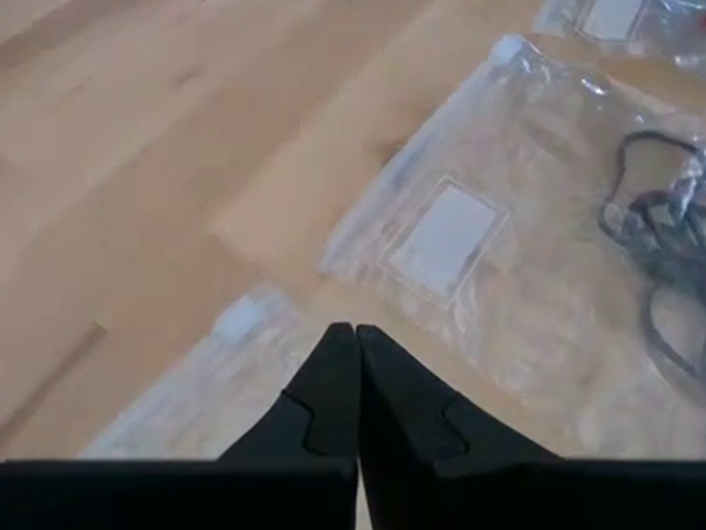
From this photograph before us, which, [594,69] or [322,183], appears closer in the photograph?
[322,183]

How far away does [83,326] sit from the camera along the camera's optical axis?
0.517 ft

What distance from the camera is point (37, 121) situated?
19.7 centimetres

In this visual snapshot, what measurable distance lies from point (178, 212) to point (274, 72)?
8.4cm

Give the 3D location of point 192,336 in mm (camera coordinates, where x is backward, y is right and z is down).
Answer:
(-162, -49, 22)

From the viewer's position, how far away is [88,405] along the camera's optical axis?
0.15m

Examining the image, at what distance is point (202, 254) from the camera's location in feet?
0.58

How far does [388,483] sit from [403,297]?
0.349 ft

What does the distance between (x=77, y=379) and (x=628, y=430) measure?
0.535ft

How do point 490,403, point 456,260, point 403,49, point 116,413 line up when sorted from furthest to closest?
point 403,49, point 456,260, point 490,403, point 116,413

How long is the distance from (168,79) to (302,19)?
7.5cm

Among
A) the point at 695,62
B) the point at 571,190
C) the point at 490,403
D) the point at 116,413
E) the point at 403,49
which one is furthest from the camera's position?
the point at 695,62

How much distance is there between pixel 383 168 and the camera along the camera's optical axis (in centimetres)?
21.1

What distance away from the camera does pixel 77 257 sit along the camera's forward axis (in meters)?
0.17

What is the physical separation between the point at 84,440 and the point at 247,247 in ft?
0.25

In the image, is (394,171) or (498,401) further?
(394,171)

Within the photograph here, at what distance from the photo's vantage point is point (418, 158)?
217mm

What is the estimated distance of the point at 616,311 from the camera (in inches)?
7.60

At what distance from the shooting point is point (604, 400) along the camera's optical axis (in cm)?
17.4

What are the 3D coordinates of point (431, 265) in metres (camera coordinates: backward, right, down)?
(-0.191, 0.027, 0.000)

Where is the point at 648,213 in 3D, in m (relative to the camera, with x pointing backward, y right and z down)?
(-0.221, 0.114, -0.020)

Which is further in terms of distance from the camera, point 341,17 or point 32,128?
point 341,17

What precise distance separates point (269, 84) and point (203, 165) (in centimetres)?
5.3
